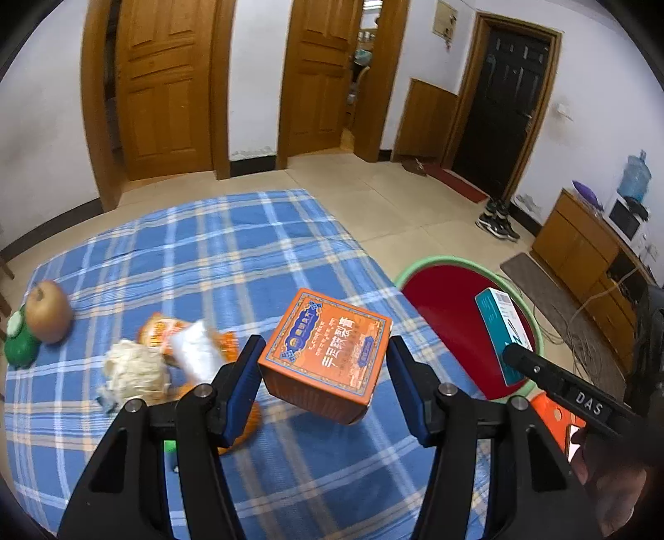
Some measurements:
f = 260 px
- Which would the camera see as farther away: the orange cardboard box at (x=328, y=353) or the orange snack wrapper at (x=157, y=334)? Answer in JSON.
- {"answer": "orange snack wrapper"}
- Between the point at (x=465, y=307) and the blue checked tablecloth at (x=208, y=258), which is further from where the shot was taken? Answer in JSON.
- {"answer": "point at (x=465, y=307)"}
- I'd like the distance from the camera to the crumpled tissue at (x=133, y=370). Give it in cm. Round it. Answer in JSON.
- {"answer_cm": 12}
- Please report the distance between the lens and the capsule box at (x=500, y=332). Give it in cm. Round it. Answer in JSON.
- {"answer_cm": 18}
